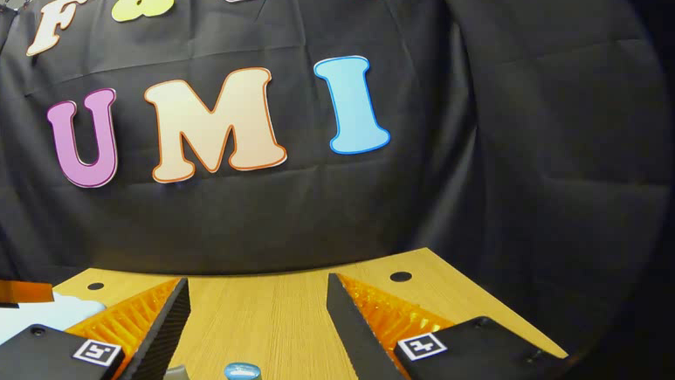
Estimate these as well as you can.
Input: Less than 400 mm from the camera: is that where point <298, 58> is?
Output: No.
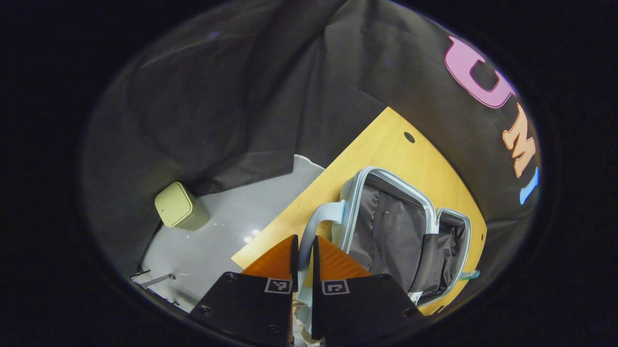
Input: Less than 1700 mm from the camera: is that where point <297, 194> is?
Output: Yes.
